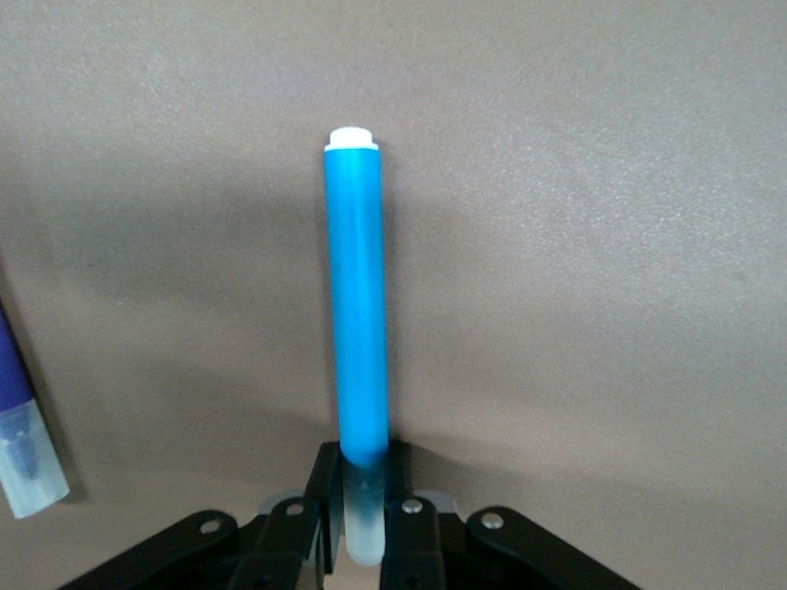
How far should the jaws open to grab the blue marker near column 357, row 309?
1.5 centimetres
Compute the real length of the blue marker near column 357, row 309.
9.7 centimetres
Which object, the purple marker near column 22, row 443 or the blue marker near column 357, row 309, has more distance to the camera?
the purple marker
